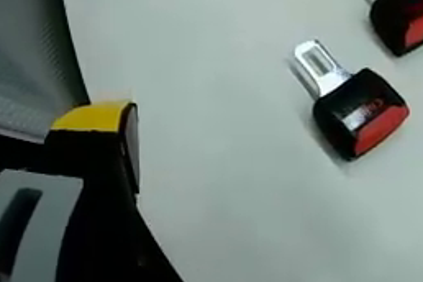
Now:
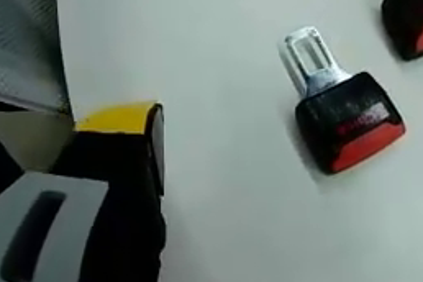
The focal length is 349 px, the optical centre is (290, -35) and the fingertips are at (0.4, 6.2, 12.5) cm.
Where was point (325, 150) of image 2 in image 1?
[344, 138]
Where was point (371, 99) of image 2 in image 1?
[376, 89]
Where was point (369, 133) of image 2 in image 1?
[380, 117]
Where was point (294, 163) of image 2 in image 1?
[315, 154]
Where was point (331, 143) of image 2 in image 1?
[349, 131]
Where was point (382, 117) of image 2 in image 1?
[389, 102]
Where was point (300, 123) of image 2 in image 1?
[318, 120]
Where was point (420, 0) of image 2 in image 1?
[402, 4]
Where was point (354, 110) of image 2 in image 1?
[364, 101]
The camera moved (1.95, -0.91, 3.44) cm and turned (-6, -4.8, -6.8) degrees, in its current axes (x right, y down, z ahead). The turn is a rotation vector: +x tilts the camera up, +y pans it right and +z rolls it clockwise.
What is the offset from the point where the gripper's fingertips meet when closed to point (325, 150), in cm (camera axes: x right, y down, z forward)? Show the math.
Match in image 1: (344, 138)
Lens distortion: large, but it has little effect on this depth
Corrected for the turn = (344, 138) rotated by (6, 4.8, 6.8) degrees = (353, 103)
Disparity in y = 103 − 150 = -47 px
Pixels from centre = 103 − (-35) = 138 px
Depth = (focal length × move down − pixels from centre × move ahead) / disparity = (349 × (-0.91) − 138 × 3.44) / (-47) = (-317.59 − 474.72) / (-47) = -792.31 / (-47) = 16.9 cm
Right of the camera ≈ 1.9 cm
Down from the camera ≈ 10.0 cm
Offset = (right, down, depth) − fingertips = (1.9, 10.0, 16.9) − (0.4, 6.2, 12.5) = (1.5, 3.8, 4.4) cm
Between the fingers? no
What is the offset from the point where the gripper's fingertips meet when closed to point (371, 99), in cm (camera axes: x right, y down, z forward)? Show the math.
Match in image 1: (376, 89)
Lens distortion: large, but it has little effect on this depth
Corrected for the turn = (376, 89) rotated by (6, 4.8, 6.8) degrees = (391, 62)
Disparity in y = 62 − 99 = -37 px
Pixels from centre = 62 − (-35) = 97 px
Depth = (focal length × move down − pixels from centre × move ahead) / disparity = (349 × (-0.91) − 97 × 3.44) / (-37) = (-317.59 − 333.68) / (-37) = -651.27 / (-37) = 17.6 cm
Right of the camera ≈ 4.4 cm
Down from the camera ≈ 7.3 cm
Offset = (right, down, depth) − fingertips = (4.4, 7.3, 17.6) − (0.4, 6.2, 12.5) = (4.0, 1.1, 5.1) cm
Between the fingers? no
